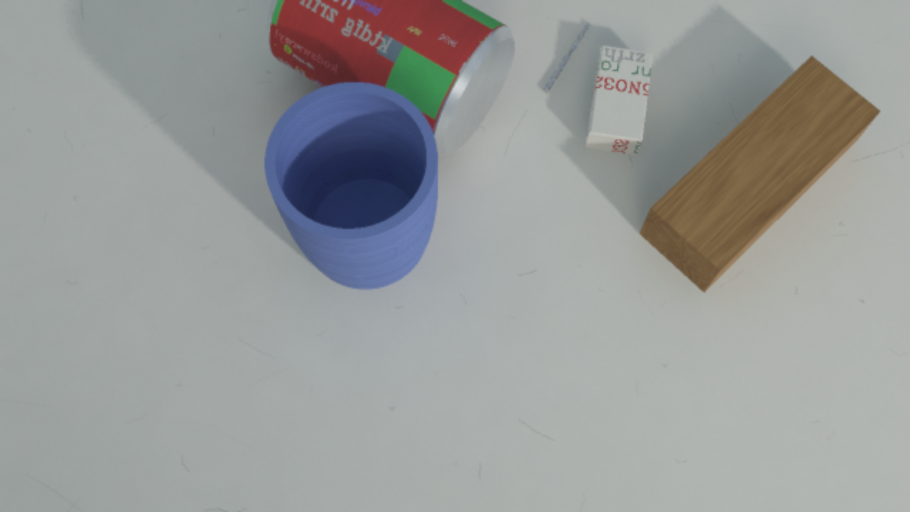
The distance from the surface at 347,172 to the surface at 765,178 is 211 millimeters.
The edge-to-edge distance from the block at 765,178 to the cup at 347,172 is 105 millimeters.
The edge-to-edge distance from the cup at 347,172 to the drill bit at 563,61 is 91 millimeters.
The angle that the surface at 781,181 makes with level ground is 0°.
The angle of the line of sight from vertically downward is 20°.
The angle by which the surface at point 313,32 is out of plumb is 42°.
